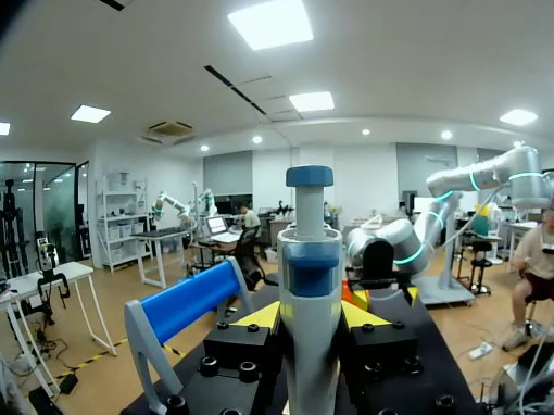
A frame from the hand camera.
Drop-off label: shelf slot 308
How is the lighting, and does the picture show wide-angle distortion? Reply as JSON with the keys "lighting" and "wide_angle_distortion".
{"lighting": "bright, from ceiling lights", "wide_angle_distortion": true}
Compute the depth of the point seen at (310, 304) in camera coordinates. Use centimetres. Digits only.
8
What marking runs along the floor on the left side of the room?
A black and yellow striped line runs along the floor there.
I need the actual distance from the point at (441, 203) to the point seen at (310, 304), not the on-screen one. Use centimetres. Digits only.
89
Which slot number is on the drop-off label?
Slot 308
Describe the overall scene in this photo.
This is a bright indoor lab or workshop with white walls, a wooden-looking floor and several white robot arms. In the foreground, black gripper jaws are around an upright grey and blue cylindrical object, with a blue and grey object beside it. Desks, shelves, chairs and a couple of people can be seen further back.
